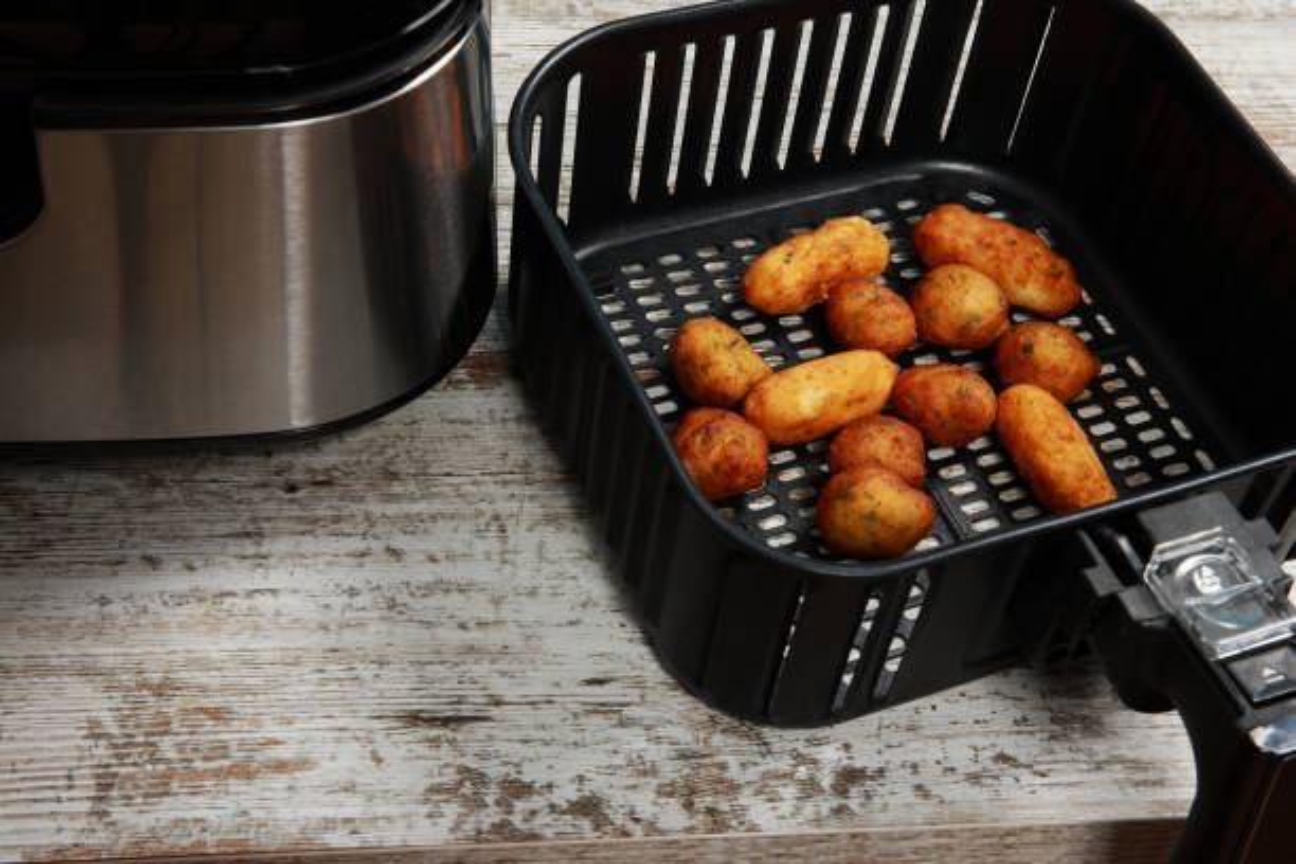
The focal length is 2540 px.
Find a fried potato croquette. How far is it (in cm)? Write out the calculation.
Location: (998, 257)
Edge pixels: (922, 219), (1078, 297)
Span in pixels = sqrt((1078 - 922)^2 + (297 - 219)^2) = 174 px
Physical span: about 6.4 cm
Distance = focal length * physical span / span in pixels = 2540 * 6.4 / 174 = 93.4 cm
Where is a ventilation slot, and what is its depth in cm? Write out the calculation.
Location: (642, 121)
Edge pixels: (634, 200), (651, 51)
Span in pixels = sqrt((651 - 634)^2 + (200 - 51)^2) = 150 px
Physical span: about 5.7 cm
Distance = focal length * physical span / span in pixels = 2540 * 5.7 / 150 = 96.5 cm
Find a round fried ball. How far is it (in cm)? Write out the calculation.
Location: (873, 513)
Edge pixels: (818, 509), (934, 519)
Span in pixels = sqrt((934 - 818)^2 + (519 - 509)^2) = 116 px
Physical span: about 3.8 cm
Distance = focal length * physical span / span in pixels = 2540 * 3.8 / 116 = 83.2 cm
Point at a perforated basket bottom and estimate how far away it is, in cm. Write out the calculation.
Location: (790, 339)
Edge pixels: (591, 280), (1214, 450)
Span in pixels = sqrt((1214 - 591)^2 + (450 - 280)^2) = 646 px
Physical span: about 23.4 cm
Distance = focal length * physical span / span in pixels = 2540 * 23.4 / 646 = 92.0 cm
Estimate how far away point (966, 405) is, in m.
0.87
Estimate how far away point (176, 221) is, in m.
0.79
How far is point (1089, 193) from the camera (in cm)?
97.8
